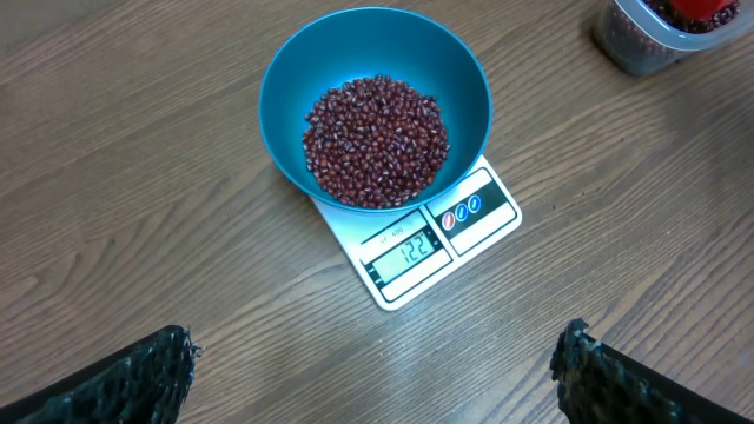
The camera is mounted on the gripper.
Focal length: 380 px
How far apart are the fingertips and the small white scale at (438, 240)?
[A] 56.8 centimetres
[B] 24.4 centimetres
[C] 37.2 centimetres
[B]
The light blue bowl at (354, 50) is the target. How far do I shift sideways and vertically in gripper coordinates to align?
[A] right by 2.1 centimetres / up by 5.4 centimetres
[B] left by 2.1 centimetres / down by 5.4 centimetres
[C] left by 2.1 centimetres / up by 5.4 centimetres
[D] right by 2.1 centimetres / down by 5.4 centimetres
[C]
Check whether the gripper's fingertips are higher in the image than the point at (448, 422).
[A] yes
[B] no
[A]
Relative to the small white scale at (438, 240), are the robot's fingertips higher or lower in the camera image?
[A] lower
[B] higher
[A]
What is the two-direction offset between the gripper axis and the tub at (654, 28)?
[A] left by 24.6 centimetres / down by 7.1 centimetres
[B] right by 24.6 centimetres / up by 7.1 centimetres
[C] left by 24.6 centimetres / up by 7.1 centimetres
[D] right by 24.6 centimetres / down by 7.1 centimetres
[B]
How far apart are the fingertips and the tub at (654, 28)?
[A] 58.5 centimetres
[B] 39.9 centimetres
[B]
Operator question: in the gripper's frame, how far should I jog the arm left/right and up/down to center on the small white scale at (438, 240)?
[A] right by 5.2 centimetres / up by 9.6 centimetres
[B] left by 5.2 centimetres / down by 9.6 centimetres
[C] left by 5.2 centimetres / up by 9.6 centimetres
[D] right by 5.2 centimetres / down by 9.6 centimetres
[D]
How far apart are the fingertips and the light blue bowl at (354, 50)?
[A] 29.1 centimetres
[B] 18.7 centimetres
[A]
